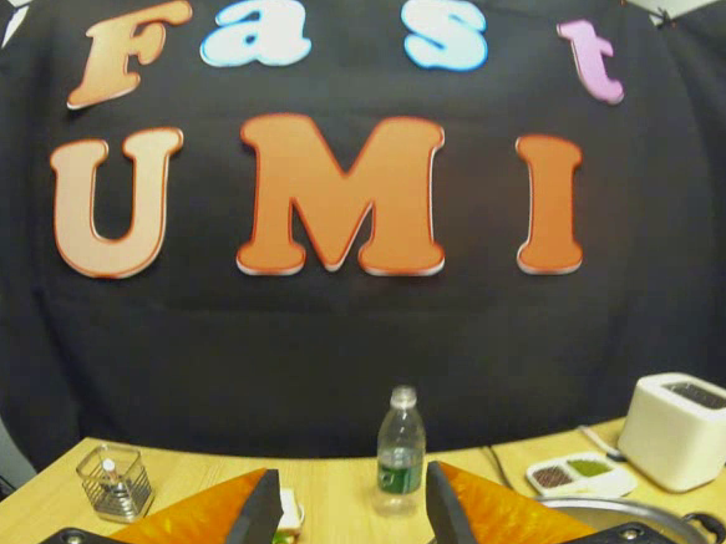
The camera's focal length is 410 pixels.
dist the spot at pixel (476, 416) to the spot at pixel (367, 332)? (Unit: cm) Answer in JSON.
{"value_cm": 27.5}

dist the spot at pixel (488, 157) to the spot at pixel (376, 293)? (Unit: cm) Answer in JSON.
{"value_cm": 30.3}

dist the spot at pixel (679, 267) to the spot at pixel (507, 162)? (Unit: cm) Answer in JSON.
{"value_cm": 44.7}

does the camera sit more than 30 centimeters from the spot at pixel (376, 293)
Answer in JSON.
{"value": true}

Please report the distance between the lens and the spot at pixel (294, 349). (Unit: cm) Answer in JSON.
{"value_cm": 59.6}

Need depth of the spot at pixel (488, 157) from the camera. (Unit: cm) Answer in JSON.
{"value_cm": 58.3}

